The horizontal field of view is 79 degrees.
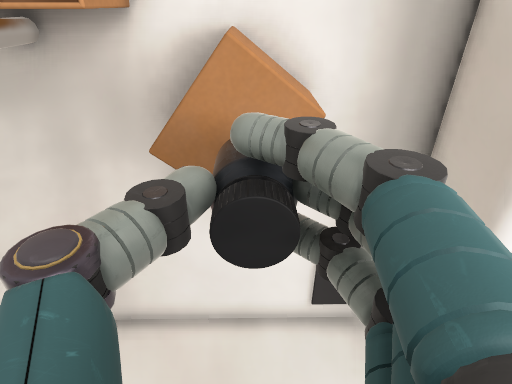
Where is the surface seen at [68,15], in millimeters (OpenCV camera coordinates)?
(-188, -177, 313)

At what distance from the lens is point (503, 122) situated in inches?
10.74

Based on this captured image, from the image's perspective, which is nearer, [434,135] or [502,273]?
[502,273]

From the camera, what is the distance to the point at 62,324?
94mm

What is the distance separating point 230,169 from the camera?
19.2 cm

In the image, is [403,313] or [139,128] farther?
[139,128]

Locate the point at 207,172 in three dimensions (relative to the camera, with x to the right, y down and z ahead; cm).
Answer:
(-3.0, -1.2, 19.3)

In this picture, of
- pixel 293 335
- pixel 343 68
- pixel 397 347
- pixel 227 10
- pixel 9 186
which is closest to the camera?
pixel 397 347

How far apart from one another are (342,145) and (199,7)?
26.1cm

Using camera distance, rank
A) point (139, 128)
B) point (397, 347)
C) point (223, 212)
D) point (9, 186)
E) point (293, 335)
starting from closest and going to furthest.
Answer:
1. point (397, 347)
2. point (223, 212)
3. point (139, 128)
4. point (9, 186)
5. point (293, 335)

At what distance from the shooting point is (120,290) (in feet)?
1.700

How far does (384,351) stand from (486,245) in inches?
3.11

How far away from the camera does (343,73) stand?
34.5 cm

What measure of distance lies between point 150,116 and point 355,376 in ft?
1.547

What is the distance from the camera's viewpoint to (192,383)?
46.3 cm

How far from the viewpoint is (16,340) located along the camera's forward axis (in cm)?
8.9

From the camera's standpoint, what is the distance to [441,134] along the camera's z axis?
36.2 cm

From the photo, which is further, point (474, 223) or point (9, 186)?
point (9, 186)

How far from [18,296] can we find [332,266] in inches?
5.79

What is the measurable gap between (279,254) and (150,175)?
27.9 cm

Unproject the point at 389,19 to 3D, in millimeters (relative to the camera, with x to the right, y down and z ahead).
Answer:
(137, -177, 319)

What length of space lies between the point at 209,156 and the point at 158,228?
0.503ft

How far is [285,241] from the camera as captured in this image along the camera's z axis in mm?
176
